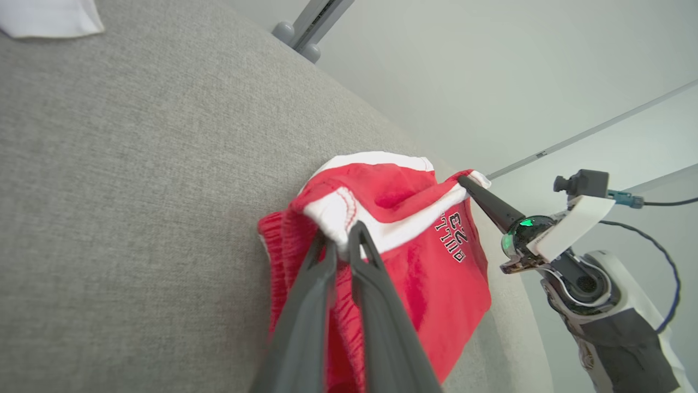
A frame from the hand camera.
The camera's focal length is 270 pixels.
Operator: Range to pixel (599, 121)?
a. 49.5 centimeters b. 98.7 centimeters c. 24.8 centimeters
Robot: b.
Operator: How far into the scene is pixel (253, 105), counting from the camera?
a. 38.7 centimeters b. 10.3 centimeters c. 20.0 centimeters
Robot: c.
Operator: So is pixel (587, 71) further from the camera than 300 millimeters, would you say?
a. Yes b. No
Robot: a.
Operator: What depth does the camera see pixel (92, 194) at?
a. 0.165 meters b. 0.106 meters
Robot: b.
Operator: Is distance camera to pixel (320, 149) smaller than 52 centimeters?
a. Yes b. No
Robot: a.
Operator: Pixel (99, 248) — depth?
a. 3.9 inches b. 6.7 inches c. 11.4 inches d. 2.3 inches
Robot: a.
